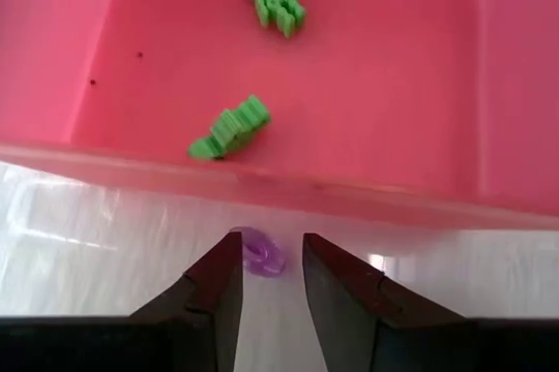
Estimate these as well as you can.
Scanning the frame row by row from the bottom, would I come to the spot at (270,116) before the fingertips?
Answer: no
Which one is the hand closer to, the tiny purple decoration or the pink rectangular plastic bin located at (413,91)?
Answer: tiny purple decoration
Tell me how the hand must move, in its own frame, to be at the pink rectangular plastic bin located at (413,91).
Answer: 5.8 cm right, 4.7 cm up, 4.3 cm forward
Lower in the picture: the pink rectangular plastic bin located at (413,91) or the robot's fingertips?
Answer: the robot's fingertips
